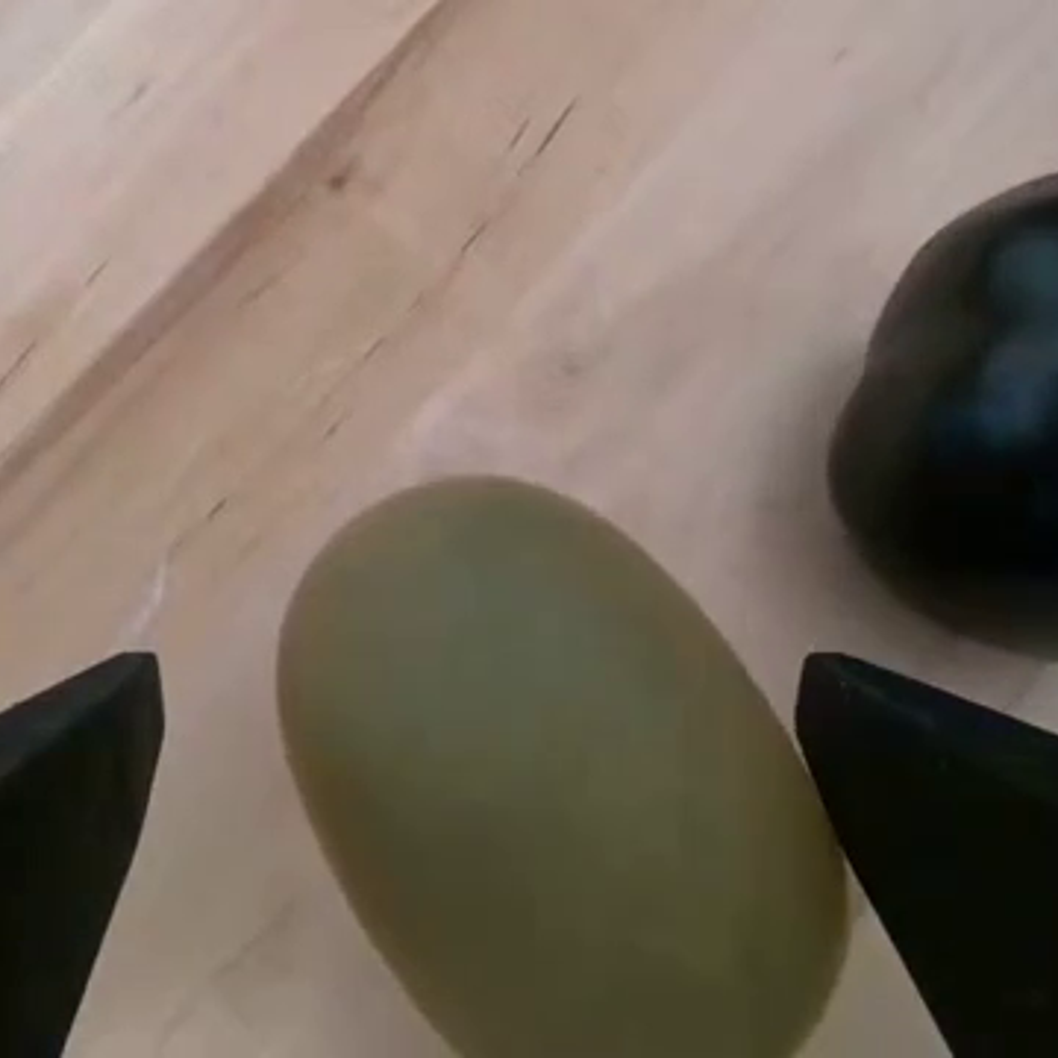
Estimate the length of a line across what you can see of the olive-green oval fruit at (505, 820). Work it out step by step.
Actual size ≈ 5.2 cm
Edge pixels: (351, 901), (757, 689)
Size in pixels = √((757 − 351)² + (901 − 689)²) = 458 px
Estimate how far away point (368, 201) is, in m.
0.156
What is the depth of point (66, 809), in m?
0.083
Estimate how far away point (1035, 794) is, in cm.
7.2
